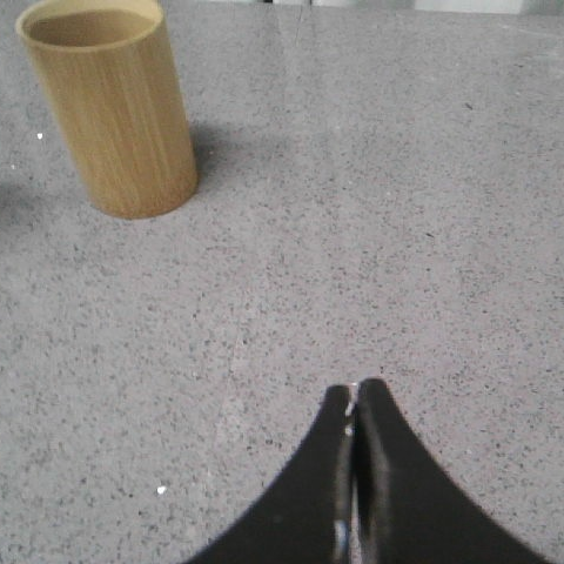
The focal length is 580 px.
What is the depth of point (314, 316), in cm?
36.0
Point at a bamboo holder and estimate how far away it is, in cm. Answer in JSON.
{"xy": [109, 108], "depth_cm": 34.2}
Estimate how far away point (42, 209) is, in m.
0.416
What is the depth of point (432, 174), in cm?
46.0
